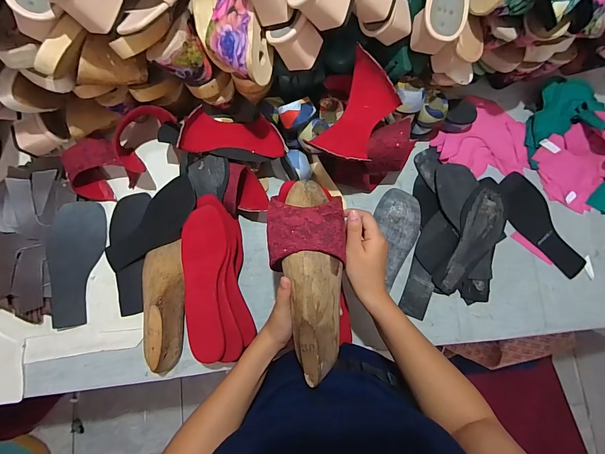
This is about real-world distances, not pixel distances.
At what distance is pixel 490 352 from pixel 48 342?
1.280m

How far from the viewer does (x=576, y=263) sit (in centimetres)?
57.9

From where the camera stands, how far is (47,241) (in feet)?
1.790

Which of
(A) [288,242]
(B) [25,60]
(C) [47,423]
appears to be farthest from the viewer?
(C) [47,423]

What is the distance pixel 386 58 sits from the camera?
0.515 metres

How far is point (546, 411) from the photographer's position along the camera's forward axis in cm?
121.7

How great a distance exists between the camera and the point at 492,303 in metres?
0.569

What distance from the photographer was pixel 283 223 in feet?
1.284

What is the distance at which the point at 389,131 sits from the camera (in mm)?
526

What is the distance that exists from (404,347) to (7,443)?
1.581 m

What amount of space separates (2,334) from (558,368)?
1747mm

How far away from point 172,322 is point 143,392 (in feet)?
3.049

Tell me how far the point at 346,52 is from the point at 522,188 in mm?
401

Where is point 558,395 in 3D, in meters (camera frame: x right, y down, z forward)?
(0.974, 0.641, 1.250)

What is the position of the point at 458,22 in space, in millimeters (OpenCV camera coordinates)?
(206, -271, 434)

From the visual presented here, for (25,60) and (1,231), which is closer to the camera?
(25,60)

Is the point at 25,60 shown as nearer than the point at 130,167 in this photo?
Yes

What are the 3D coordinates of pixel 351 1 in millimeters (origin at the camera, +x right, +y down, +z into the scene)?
(59, -269, 392)

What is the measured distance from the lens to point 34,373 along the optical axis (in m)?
0.545

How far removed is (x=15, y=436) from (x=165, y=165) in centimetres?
133.7

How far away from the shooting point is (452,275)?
0.561 metres

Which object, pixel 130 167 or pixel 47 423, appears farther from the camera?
pixel 47 423

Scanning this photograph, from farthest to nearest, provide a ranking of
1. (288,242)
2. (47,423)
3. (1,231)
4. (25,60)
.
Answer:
(47,423), (1,231), (25,60), (288,242)
